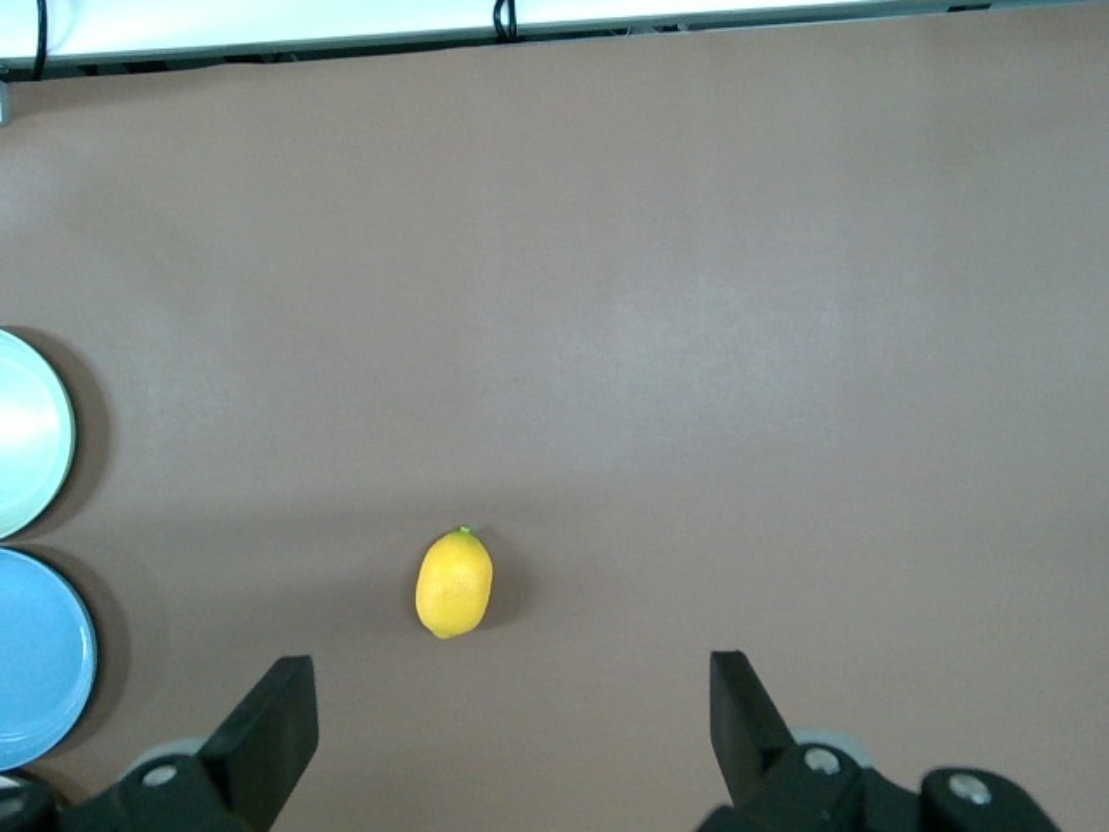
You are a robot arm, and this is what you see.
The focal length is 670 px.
Operator: so where's the yellow lemon relative to the camera? x, y, z please, in cm, axes x right, y down, z forward.
Robot: (-8.2, 13.2, 53.7)
